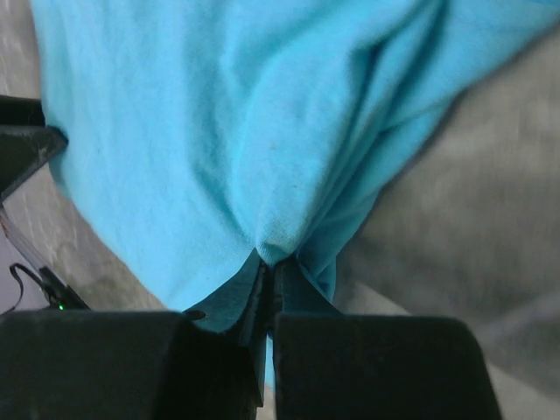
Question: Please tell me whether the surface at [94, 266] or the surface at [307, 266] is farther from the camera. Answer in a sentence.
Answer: Of the pair the surface at [94, 266] and the surface at [307, 266], the one farther out is the surface at [94, 266].

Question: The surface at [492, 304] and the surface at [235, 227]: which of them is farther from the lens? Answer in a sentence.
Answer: Of the surface at [492, 304] and the surface at [235, 227], the one with the larger depth is the surface at [235, 227].

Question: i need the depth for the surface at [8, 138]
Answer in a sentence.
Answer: The surface at [8, 138] lies at roughly 20.5 cm from the camera.

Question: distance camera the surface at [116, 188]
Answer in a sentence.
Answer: Measured from the camera, the surface at [116, 188] is 19.7 cm away.

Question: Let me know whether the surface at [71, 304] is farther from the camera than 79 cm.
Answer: No

